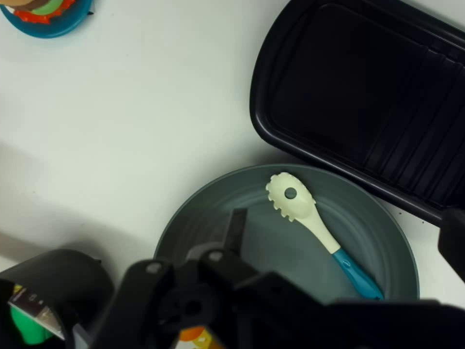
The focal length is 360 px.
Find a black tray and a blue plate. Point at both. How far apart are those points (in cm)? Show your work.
Black tray: at (392, 100), depth ≈ 33.1 cm
Blue plate: at (65, 22), depth ≈ 33.2 cm
Offset in the image plane ≈ 31.3 cm
Depth offset = 33.2 - 33.1 = 0.1 cm
Distance = sqrt(offset in the image plane^2 + depth offset^2) = sqrt(31.3^2 + 0.1^2) = 31.3 cm
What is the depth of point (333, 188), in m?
0.326
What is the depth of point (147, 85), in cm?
34.7
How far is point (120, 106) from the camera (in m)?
0.352
